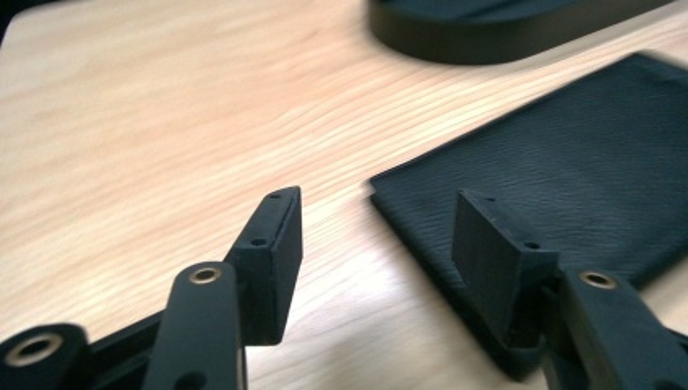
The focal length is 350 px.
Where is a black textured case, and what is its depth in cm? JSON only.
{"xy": [580, 158], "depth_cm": 16.0}
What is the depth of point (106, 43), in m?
0.312
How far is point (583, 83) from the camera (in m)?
0.191
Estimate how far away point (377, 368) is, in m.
0.120
